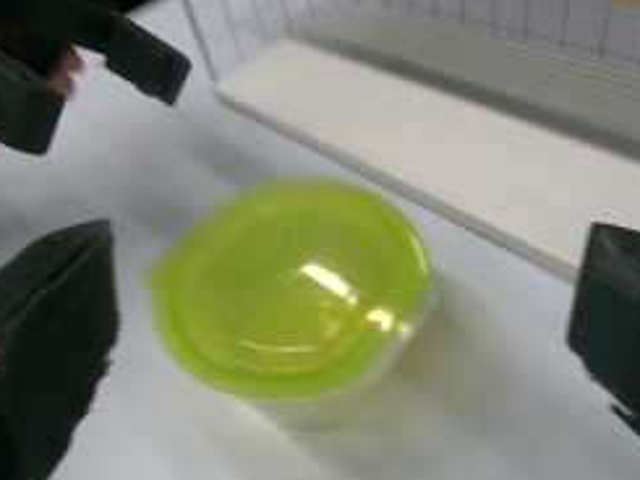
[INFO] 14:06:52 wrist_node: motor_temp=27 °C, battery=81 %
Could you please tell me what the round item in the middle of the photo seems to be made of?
Plastic, it seems
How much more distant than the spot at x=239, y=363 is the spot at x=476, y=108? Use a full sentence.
The spot at x=476, y=108 is more remote from the camera than the spot at x=239, y=363 by 14.5 cm.
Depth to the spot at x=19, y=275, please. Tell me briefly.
The camera depth at the spot at x=19, y=275 is 7.3 cm.
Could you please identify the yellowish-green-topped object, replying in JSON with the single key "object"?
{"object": "lidded container"}
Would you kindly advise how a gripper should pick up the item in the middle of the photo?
Gently, by its sides
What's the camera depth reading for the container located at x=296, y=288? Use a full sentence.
In camera coordinates, the container located at x=296, y=288 has a depth of 23.4 cm.
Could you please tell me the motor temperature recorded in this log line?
27 °C
